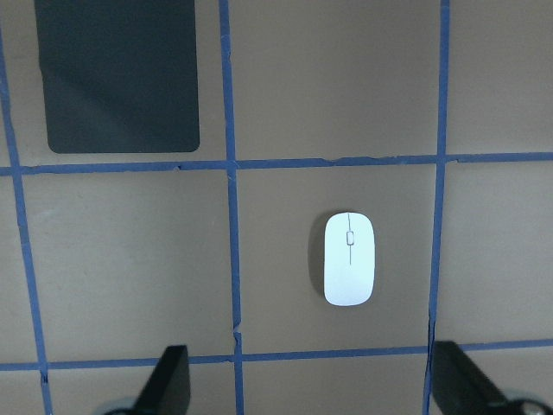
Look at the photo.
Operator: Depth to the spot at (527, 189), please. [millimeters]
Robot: 472 millimeters
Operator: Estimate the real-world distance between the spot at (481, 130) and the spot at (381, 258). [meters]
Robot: 0.185 meters
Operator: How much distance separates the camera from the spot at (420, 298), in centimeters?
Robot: 49.1 centimeters
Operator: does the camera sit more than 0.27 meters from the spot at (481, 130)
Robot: yes
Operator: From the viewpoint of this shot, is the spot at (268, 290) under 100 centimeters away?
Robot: yes
